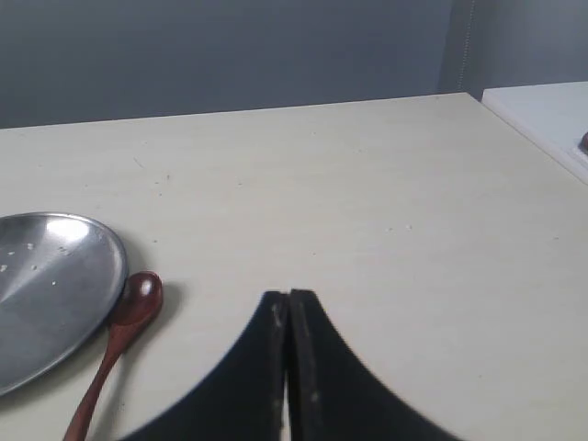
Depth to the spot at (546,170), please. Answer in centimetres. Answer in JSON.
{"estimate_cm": 51.0}
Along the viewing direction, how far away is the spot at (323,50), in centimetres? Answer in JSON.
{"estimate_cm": 91.0}
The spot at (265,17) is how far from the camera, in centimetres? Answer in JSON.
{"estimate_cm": 85.7}
